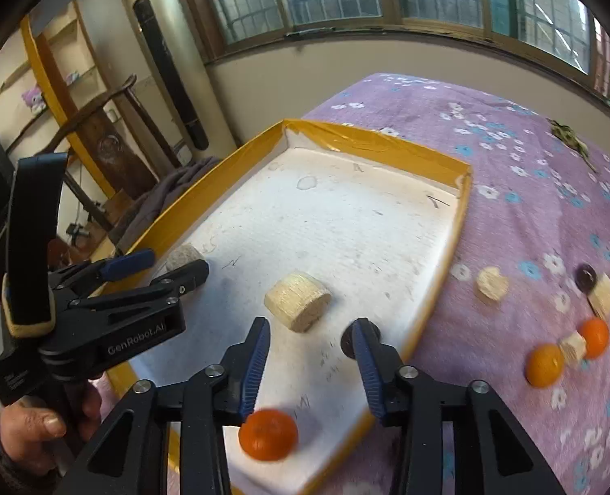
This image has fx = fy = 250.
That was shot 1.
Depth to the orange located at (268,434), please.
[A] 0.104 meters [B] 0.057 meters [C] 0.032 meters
[A]
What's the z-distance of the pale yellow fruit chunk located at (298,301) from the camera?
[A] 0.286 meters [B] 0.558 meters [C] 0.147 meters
[C]
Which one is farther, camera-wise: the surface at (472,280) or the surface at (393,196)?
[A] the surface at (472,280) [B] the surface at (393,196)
[B]
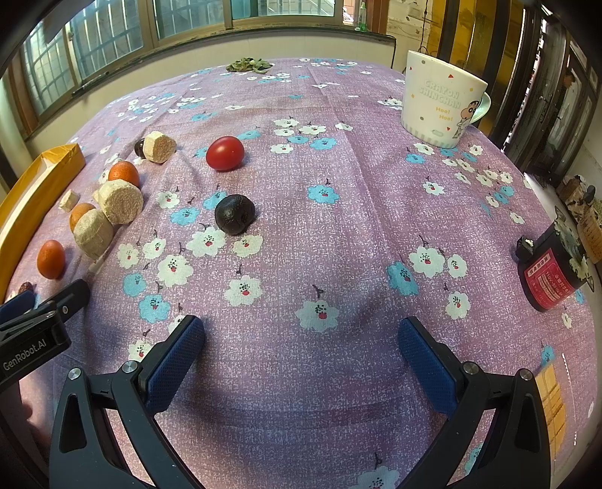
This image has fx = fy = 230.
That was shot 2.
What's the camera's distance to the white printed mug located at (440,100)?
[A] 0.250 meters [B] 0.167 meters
[B]
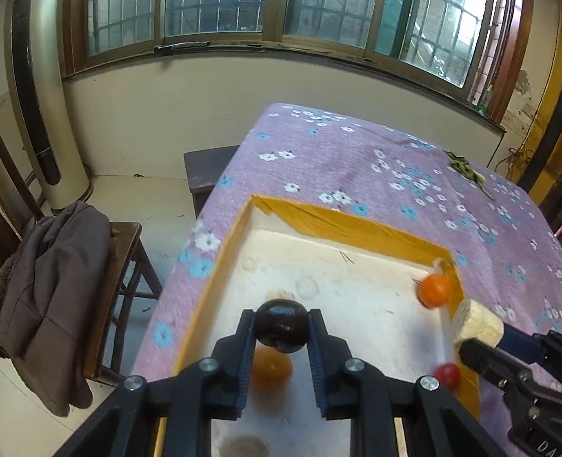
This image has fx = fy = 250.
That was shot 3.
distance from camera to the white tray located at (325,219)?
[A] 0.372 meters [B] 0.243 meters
[B]
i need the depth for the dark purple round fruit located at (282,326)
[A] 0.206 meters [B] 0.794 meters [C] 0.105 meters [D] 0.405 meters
[C]
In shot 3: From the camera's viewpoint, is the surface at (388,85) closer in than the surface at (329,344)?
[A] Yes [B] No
[B]
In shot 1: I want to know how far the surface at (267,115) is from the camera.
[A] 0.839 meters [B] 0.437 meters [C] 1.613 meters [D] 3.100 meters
[C]
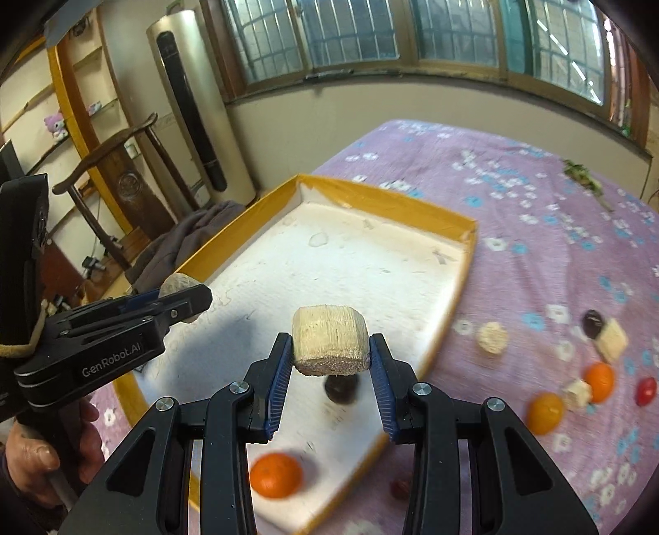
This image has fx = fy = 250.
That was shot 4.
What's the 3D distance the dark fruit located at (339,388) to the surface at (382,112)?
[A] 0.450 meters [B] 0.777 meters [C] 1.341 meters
[C]
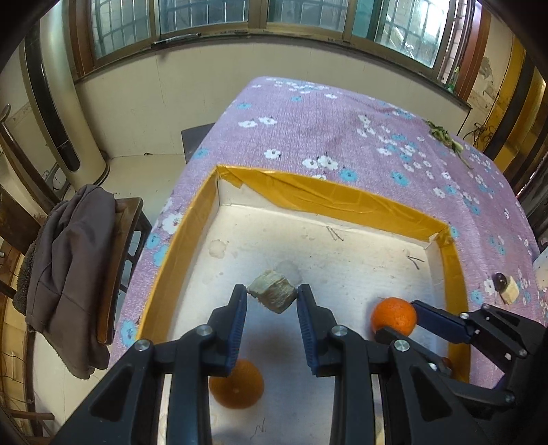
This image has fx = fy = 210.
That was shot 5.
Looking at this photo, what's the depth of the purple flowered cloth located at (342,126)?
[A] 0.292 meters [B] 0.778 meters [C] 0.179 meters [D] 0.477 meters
[A]
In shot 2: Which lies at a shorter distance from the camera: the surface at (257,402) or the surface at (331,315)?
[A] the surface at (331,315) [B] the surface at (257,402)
[B]
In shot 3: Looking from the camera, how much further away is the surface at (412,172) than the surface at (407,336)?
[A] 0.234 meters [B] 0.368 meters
[A]
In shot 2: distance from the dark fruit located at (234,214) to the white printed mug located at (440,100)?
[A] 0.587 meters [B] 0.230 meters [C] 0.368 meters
[B]
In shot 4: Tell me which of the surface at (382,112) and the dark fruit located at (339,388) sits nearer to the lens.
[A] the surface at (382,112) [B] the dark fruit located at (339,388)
[B]
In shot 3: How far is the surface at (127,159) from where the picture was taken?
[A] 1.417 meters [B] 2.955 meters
[A]
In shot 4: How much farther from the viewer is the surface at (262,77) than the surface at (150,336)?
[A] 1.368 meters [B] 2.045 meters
[A]
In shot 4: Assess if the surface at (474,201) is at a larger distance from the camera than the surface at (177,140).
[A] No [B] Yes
[A]
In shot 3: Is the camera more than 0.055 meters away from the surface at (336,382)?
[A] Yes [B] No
[A]
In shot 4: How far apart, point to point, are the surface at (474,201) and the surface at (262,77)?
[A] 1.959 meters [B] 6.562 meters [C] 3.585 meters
[A]
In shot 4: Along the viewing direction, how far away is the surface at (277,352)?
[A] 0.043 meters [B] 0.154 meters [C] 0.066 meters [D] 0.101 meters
[D]
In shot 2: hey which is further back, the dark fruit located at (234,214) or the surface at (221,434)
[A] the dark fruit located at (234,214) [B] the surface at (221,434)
[A]
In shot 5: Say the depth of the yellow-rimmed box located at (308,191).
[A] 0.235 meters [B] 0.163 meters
[B]
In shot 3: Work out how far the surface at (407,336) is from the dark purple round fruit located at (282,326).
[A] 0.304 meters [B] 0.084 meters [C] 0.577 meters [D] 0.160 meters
[D]
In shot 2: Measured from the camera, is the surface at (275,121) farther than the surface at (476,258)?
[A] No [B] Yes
[B]
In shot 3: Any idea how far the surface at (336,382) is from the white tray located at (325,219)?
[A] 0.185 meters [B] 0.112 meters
[A]
